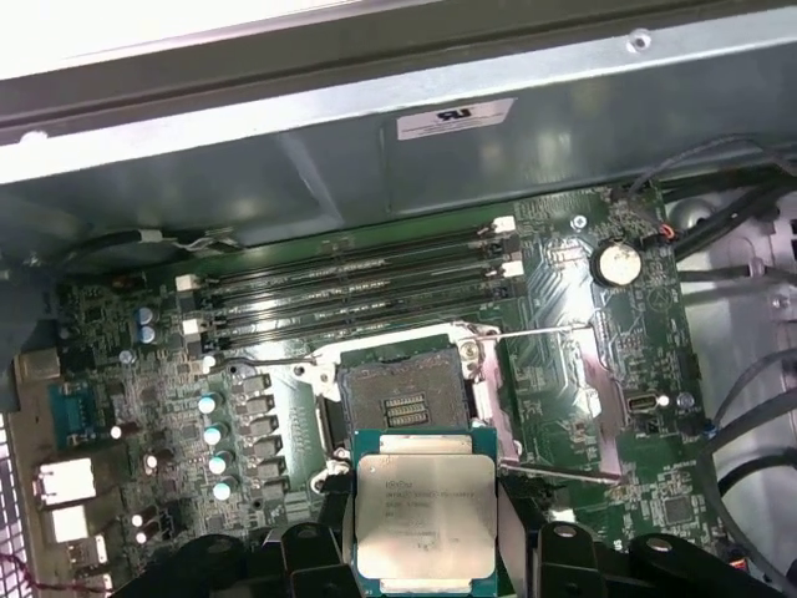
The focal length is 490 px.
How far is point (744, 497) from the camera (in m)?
0.251
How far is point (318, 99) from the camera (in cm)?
9.2
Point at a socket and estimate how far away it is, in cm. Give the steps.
Position in the image: (401, 401)
Edge pixels: (346, 407), (465, 387)
Apparent size = sqrt((465 - 346)**2 + (407 - 387)**2) = 121 px
True size ~ 5.8 cm
Distance = focal length * true size / apparent size = 490 * 5.8 / 121 = 23.5 cm
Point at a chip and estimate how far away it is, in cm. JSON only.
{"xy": [424, 516], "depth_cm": 14.6}
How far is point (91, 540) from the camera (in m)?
0.223
